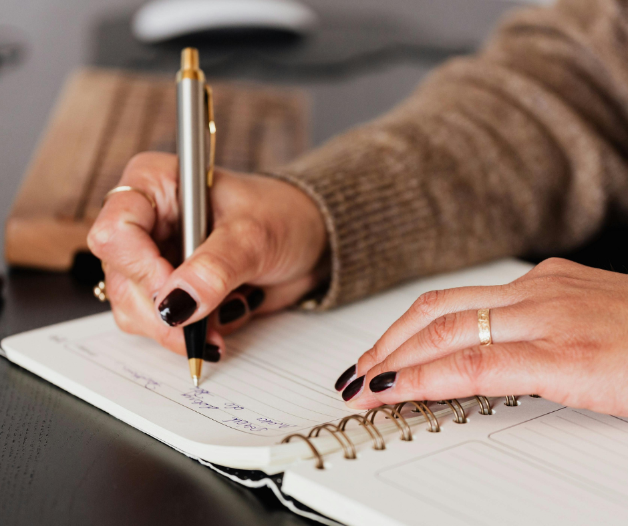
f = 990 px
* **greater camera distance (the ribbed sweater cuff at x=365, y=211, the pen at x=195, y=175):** the ribbed sweater cuff
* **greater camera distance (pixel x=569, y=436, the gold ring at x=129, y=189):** the gold ring at x=129, y=189
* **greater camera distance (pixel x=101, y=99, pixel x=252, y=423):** pixel x=101, y=99
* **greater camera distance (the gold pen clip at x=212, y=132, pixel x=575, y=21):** pixel x=575, y=21
